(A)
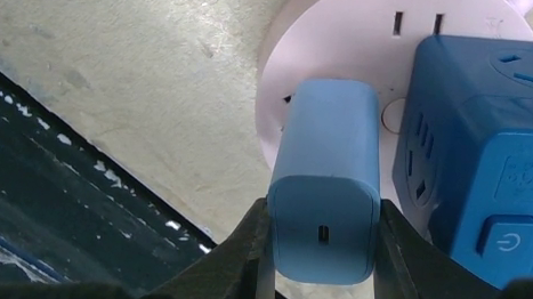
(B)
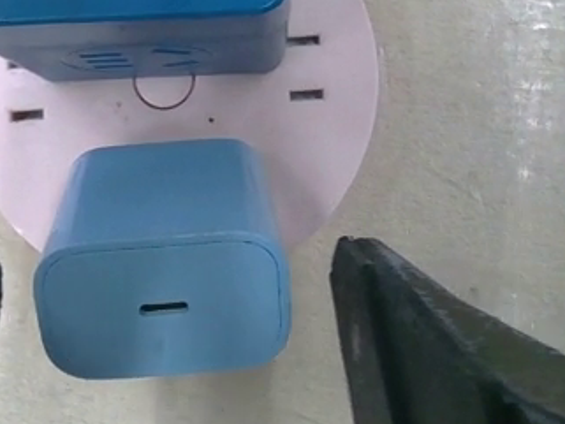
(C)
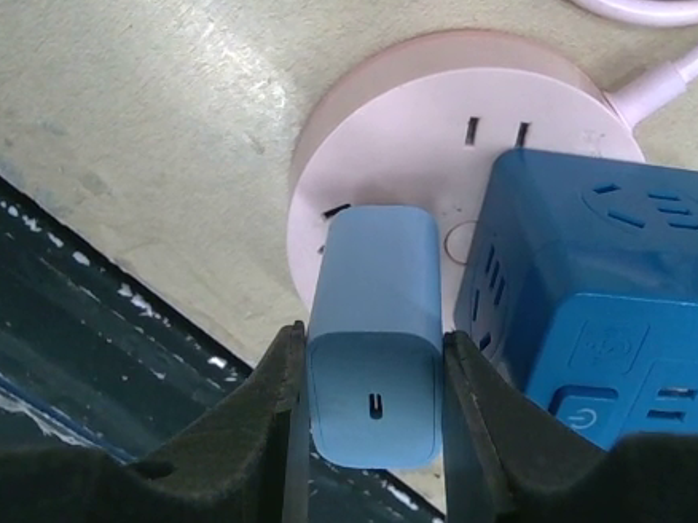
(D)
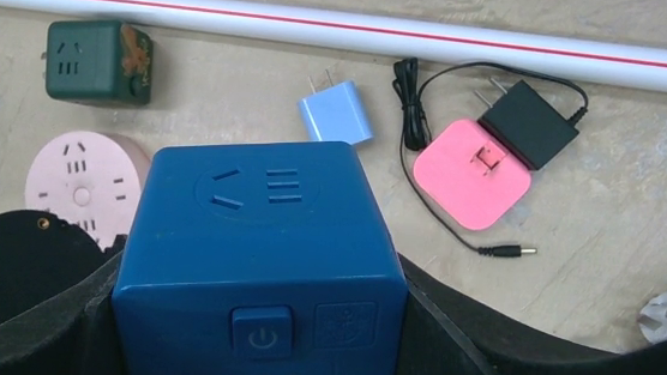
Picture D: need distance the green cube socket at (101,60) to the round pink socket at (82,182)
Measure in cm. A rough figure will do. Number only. 9
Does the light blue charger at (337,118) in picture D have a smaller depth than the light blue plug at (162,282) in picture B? No
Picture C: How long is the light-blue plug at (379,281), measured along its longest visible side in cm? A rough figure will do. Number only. 6
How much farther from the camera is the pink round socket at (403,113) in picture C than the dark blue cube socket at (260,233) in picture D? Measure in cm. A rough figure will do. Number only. 6
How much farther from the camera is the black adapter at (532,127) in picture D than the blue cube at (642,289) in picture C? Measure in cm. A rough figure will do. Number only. 20
